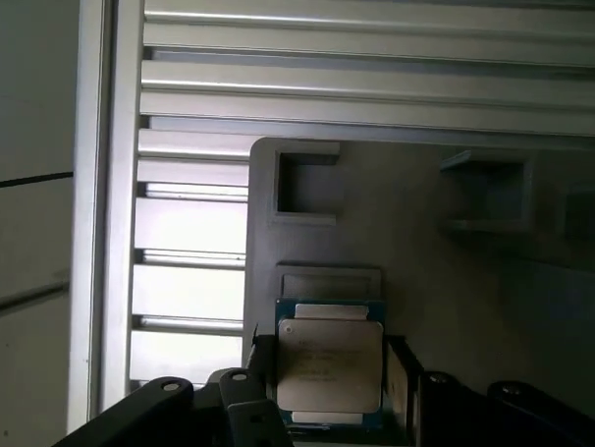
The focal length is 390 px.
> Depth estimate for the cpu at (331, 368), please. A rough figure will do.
155 millimetres
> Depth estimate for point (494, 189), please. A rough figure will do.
209 millimetres
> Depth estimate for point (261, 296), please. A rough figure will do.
220 millimetres
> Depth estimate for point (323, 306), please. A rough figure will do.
160 millimetres
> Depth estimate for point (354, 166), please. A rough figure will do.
220 millimetres
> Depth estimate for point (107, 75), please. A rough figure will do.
230 millimetres
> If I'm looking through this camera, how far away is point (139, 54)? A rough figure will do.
228 millimetres
